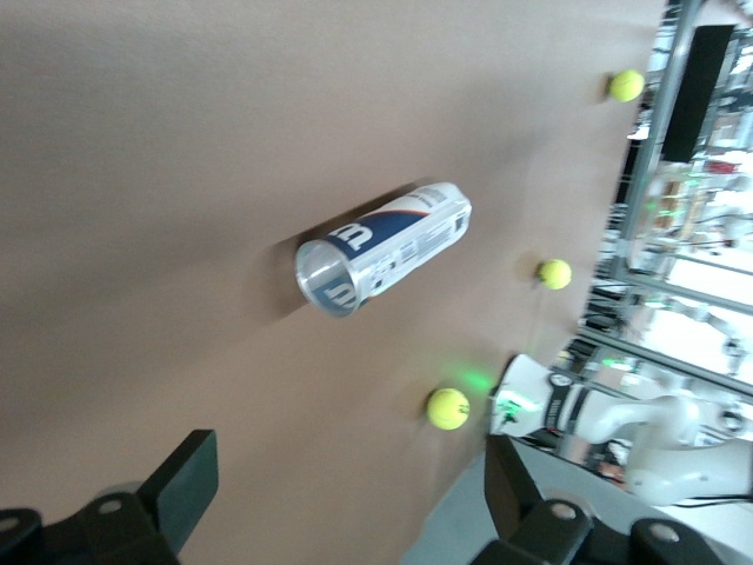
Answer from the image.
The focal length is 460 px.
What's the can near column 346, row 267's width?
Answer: Close to 71mm.
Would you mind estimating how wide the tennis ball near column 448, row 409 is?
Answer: 67mm or so.
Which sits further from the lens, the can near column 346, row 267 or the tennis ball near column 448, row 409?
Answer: My answer is the tennis ball.
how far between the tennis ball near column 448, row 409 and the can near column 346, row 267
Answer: They're about 423mm apart.
